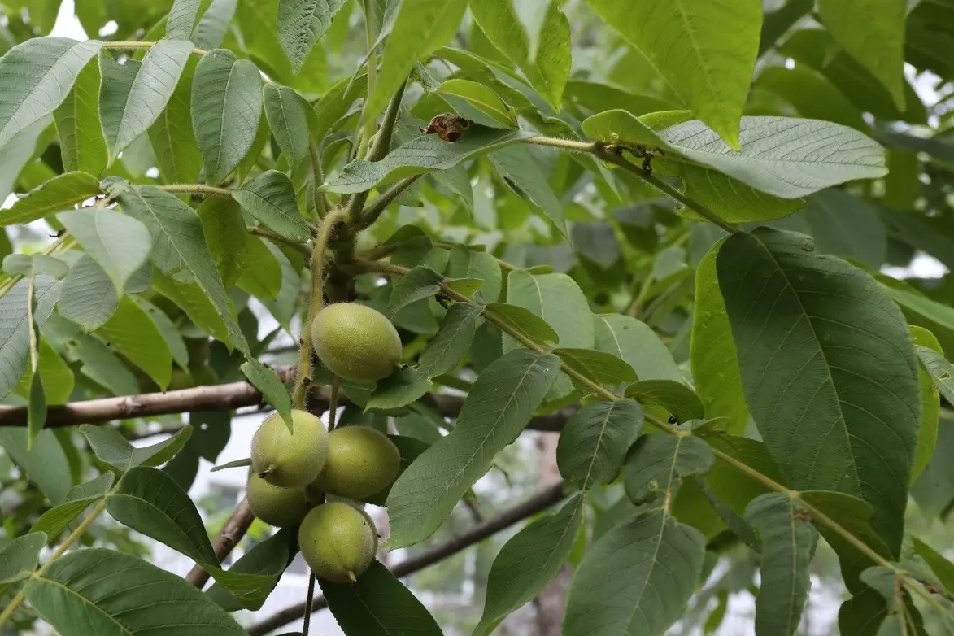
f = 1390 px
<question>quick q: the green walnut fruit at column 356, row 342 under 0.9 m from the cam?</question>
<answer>yes</answer>
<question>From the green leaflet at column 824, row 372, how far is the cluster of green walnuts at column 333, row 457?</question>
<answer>~0.218 m</answer>
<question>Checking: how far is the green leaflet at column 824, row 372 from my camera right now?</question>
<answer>~0.578 m</answer>
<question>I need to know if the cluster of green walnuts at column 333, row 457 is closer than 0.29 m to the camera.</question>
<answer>no</answer>
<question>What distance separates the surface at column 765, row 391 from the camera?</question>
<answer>~0.580 m</answer>
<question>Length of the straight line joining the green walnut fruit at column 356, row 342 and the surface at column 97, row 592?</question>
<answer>~0.173 m</answer>
